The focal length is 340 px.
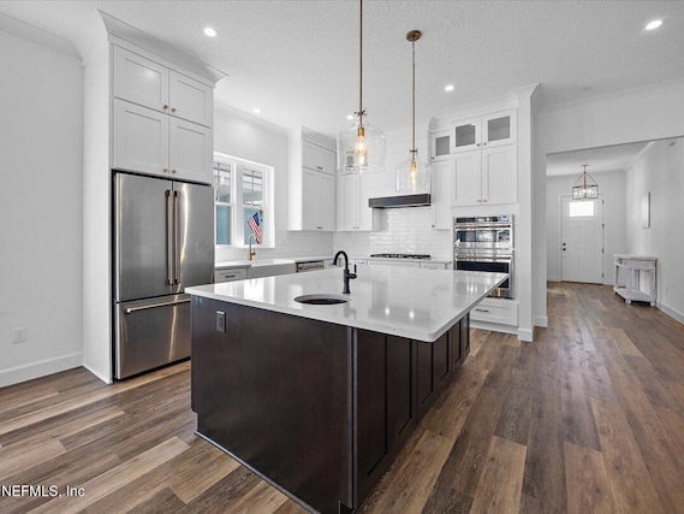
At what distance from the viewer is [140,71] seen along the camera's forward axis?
2.89 m

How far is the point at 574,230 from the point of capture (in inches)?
374

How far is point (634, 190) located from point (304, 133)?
7.79 meters

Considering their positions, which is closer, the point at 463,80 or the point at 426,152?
the point at 463,80

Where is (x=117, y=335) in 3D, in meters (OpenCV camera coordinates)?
(-1.89, 0.66, 2.79)

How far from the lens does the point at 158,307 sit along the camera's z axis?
3.03 m

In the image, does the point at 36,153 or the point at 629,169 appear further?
the point at 629,169

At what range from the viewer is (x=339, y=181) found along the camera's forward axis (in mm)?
6062

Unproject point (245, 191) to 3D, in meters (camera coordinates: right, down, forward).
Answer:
(-1.43, -0.97, 4.97)

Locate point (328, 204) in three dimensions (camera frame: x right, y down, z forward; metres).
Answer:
(-0.24, -0.94, 5.93)

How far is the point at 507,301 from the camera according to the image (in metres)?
4.25

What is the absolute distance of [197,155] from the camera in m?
3.38

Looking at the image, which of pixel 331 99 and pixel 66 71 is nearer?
pixel 66 71

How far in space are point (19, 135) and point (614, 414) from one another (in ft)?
16.6

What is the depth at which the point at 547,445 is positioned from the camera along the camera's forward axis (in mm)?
1985

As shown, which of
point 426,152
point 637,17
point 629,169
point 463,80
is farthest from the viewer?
point 629,169

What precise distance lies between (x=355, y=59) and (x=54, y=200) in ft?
10.1

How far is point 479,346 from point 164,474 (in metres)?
3.27

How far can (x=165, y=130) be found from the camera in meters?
3.09

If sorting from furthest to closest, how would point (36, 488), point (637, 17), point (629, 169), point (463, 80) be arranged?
point (629, 169), point (463, 80), point (637, 17), point (36, 488)

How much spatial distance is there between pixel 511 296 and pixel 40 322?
4955 millimetres

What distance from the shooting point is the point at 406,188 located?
9.30 feet

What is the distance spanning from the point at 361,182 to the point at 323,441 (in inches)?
189
